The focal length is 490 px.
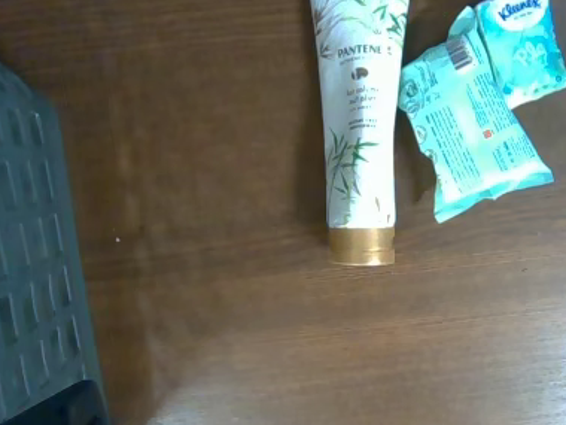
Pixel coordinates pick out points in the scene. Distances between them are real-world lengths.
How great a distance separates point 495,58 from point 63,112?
316 millimetres

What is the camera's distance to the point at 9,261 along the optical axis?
29.3 cm

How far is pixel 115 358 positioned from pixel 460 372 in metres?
0.28

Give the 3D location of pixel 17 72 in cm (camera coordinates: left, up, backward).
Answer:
(19.5, 10.3, -39.1)

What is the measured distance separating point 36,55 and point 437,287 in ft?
1.15

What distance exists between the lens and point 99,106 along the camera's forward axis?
0.39 meters

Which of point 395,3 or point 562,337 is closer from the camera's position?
point 395,3

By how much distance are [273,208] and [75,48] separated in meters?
0.19

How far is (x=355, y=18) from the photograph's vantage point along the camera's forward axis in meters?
0.33

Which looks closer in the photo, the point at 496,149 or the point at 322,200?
the point at 496,149

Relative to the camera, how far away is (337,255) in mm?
334

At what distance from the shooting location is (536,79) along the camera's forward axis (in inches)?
12.15

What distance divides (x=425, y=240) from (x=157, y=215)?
20.9 cm

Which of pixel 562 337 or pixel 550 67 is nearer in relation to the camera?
pixel 550 67

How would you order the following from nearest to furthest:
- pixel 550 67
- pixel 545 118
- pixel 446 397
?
pixel 550 67 → pixel 545 118 → pixel 446 397

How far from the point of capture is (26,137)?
32.7 cm

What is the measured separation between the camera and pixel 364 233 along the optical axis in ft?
1.05

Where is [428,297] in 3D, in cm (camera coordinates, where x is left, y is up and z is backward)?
(-11.5, -6.7, -37.0)

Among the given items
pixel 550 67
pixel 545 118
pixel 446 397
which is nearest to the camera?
pixel 550 67

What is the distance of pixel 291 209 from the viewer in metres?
0.38

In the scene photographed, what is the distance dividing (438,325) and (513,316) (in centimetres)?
6.0

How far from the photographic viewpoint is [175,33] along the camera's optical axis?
1.224 ft

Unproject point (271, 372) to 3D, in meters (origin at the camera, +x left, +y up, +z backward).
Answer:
(0.008, -0.130, -0.394)
